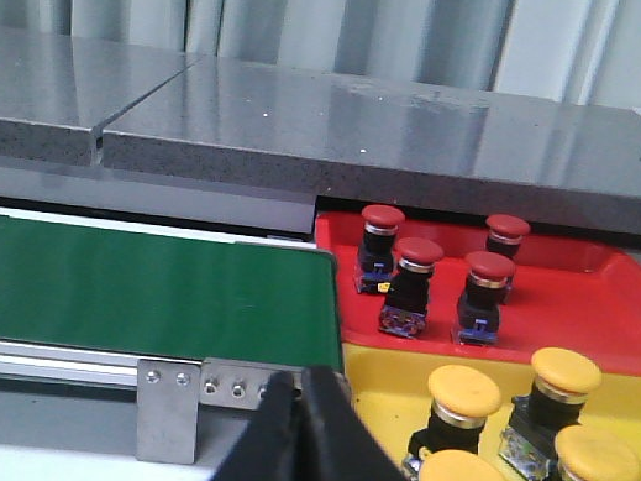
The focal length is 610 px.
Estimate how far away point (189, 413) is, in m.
0.33
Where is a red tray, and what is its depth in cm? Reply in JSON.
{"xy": [582, 296], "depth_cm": 60.2}
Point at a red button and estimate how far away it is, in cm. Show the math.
Pixel: (420, 251)
Endpoints: (399, 251), (442, 251)
Size in pixels = 442 - 399 = 43 px
Real size ≈ 3.5 cm
Distance = focal length · real size / size in pixels = 610 · 3.5 / 43 = 49.7 cm
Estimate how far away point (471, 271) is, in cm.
46.6
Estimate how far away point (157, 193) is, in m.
0.63
